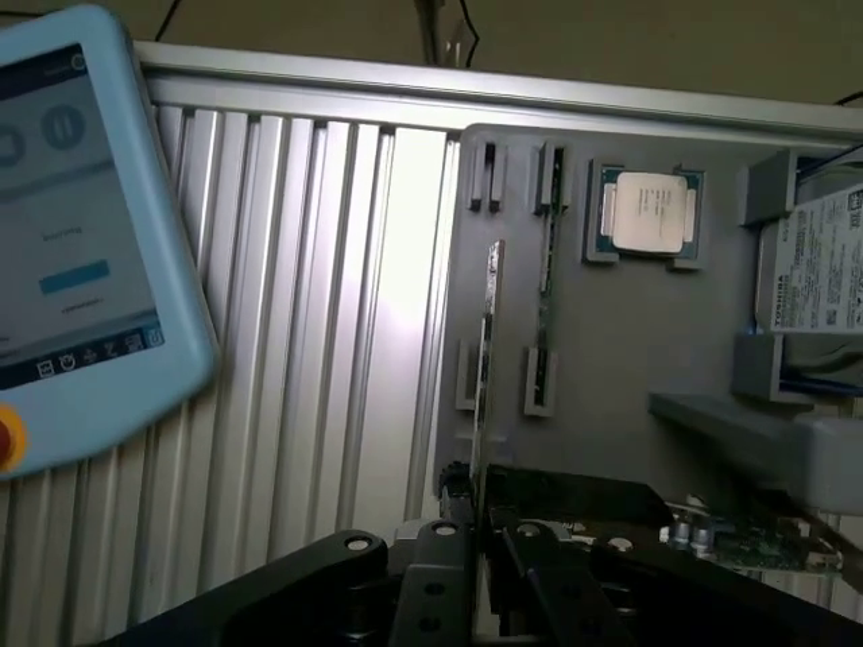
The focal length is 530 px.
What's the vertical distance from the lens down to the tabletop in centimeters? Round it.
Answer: 31 centimeters
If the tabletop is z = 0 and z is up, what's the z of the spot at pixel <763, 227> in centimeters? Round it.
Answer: 2 centimeters
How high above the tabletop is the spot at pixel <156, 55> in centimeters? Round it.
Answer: 0 centimeters
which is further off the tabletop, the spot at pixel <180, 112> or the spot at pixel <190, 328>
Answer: the spot at pixel <190, 328>
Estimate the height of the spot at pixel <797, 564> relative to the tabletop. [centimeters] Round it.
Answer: 9 centimeters
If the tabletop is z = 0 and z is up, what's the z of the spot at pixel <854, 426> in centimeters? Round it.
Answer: 15 centimeters
